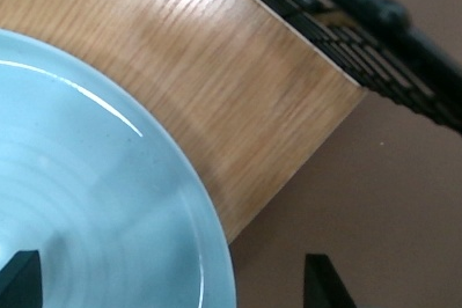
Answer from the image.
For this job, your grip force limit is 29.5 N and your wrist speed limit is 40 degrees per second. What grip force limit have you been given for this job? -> My grip force limit is 29.5 N.
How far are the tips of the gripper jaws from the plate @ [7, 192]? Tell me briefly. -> About 6.8 centimeters straight-line.
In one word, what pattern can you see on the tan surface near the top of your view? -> Woodgrain
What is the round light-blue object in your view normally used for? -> Serving food
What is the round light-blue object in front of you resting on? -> It is resting on a wooden surface.
